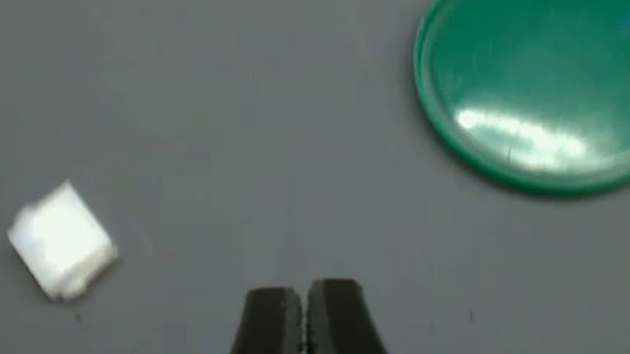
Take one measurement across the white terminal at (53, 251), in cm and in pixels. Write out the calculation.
Real span ≈ 2.4 cm
Edges: (28, 268), (99, 220)
Apparent span = √((99 - 28)² + (268 - 220)²) = 86 px
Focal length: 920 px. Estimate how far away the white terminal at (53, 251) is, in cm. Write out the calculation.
Distance from the camera = focal length × real span / apparent span = 920 × 2.4 / 86 = 25.7 cm
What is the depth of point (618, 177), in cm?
27.2
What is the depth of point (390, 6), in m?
0.32
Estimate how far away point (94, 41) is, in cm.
32.5
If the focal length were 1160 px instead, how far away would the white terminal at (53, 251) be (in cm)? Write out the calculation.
Distance from the camera = focal length × real span / apparent span = 1160 × 2.4 / 86 = 32.4 cm
